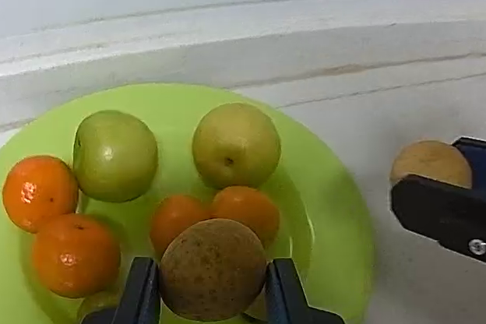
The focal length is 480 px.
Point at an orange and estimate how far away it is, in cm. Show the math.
Pixel: (74, 253)
Edge pixels: (75, 213), (75, 298)
Size in pixels = 298 - 213 = 85 px
Actual size: about 4.0 cm
Depth = focal length * actual size / size in pixels = 480 * 4.0 / 85 = 22.6 cm
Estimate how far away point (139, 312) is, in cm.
9.9
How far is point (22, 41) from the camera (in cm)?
29.0
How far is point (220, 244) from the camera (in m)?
0.115
